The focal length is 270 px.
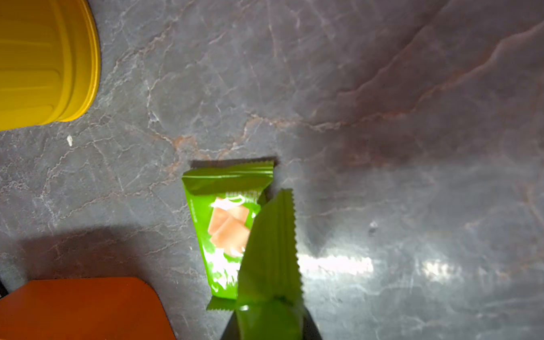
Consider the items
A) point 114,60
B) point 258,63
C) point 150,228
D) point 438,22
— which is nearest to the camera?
point 438,22

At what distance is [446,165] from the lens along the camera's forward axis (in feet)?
0.373

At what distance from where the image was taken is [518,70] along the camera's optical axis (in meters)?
0.098

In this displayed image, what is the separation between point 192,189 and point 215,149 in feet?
0.079

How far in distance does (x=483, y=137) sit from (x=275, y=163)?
87 mm

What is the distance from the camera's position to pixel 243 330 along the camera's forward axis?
0.221 feet

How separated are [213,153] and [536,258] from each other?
15.2 centimetres

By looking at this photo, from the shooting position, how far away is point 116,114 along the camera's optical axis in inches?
6.57

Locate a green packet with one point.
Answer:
(270,260)

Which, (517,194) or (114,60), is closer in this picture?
(517,194)

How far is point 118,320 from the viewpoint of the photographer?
0.178 m

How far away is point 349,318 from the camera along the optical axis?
0.491 ft

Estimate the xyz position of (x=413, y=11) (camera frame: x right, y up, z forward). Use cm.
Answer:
(5.3, 5.6, 10.3)

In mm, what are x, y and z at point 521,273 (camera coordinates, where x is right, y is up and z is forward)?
(105, -41, 116)

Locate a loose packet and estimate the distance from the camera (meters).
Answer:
(220,227), 0.144 meters

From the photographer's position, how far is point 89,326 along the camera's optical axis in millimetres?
168

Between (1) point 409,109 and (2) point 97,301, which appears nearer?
(1) point 409,109

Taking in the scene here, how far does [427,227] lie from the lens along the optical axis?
123 mm

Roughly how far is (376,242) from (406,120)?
55 millimetres
